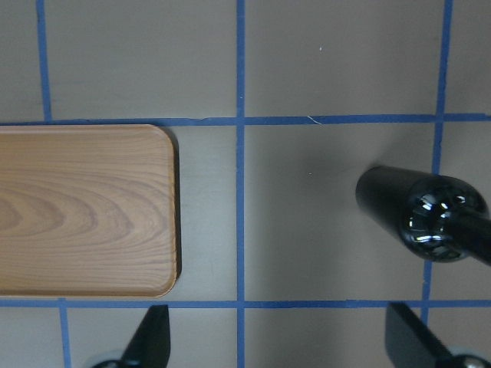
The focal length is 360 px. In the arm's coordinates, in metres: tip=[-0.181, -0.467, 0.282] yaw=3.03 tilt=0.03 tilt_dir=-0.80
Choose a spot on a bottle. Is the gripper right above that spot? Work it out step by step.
Bottle: pixel (437, 214)
Going straight down, the gripper lands at: (264, 208)
Gap right in the image ≈ 0.134 m
Gap up in the image ≈ 0.020 m
Image right, in the arm's axes = (cos(yaw), sin(yaw)) = (cos(3.03), sin(3.03)) = (-0.994, 0.111)
Image up, in the arm's axes = (-sin(yaw), cos(yaw)) = (-0.111, -0.994)
Move = gap right × image right + gap up × image up = 0.134 × (-0.994, 0.111) + 0.020 × (-0.111, -0.994) = (-0.135, -0.005) m
Goal = tip + move = (-0.181, -0.467) + (-0.135, -0.005) = (-0.316, -0.472) m
Distance to move = √((-0.135)² + (-0.005)²) = 0.135 m
Lined up (within 0.02 m)? 0.135 ≥ 0.02, so no
